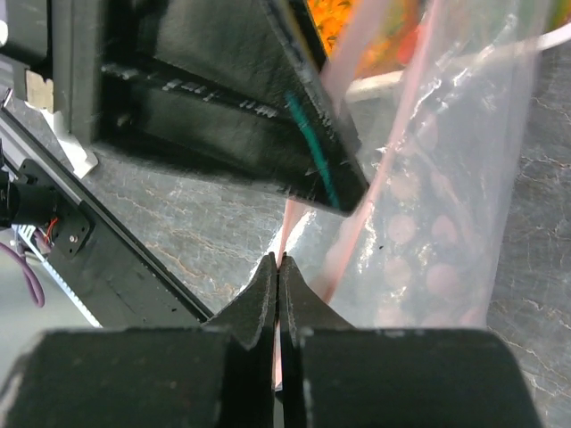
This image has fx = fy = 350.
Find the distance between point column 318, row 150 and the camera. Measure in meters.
0.105m
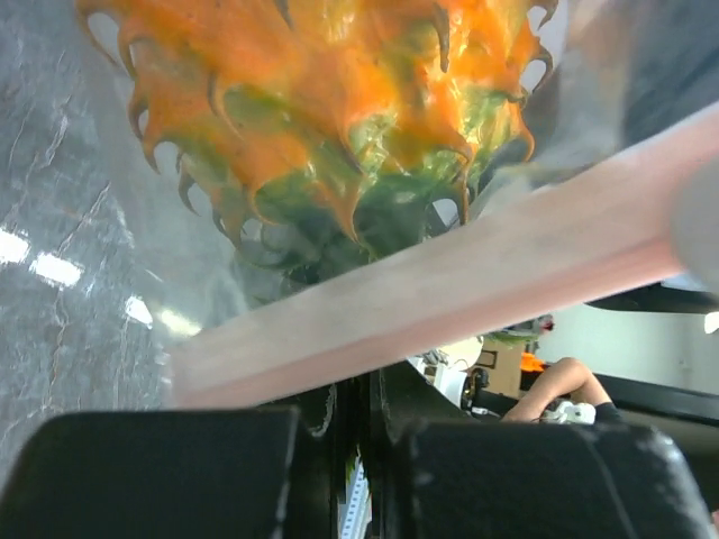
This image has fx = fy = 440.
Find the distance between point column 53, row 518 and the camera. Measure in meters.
0.030m
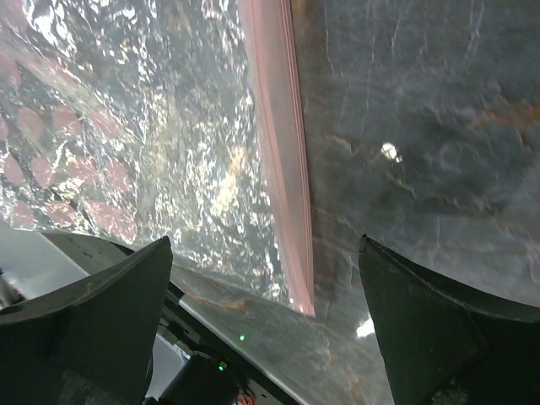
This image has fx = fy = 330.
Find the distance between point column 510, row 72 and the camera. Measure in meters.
0.104m
